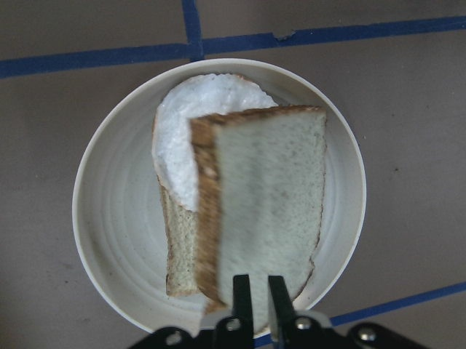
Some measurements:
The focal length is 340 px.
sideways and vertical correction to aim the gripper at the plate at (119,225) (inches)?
left by 3.5 inches, then up by 0.6 inches

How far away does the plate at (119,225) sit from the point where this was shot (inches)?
about 8.9 inches

